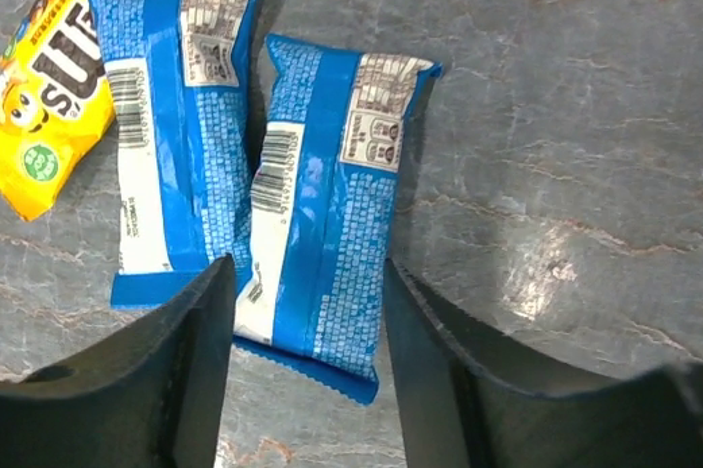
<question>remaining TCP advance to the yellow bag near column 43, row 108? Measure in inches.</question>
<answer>3.3 inches</answer>
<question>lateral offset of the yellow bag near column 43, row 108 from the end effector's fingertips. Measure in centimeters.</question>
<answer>left by 10.7 centimeters</answer>
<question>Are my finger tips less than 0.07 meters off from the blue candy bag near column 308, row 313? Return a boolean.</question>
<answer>true</answer>
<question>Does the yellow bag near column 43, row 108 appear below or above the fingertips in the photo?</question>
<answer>above</answer>
